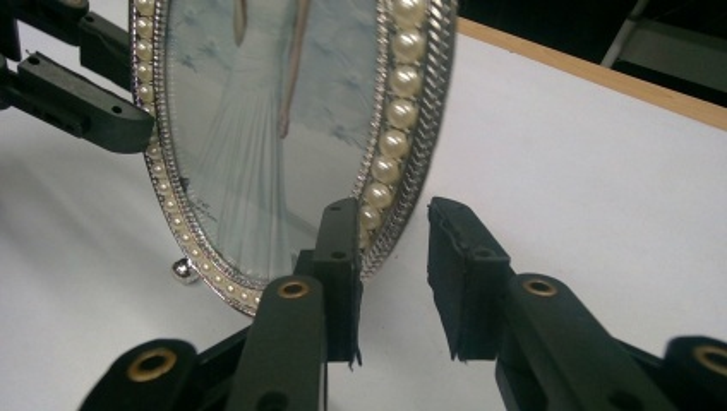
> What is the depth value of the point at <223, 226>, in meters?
I'd estimate 0.161 m.
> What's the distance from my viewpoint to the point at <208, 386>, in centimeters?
Somewhere near 5.8 cm.
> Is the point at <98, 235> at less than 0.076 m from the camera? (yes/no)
no
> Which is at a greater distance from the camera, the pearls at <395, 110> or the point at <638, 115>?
The point at <638, 115> is more distant.
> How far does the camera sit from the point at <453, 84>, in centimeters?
I'd say 31.7 cm.
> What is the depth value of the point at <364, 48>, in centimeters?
9.3 cm or so.
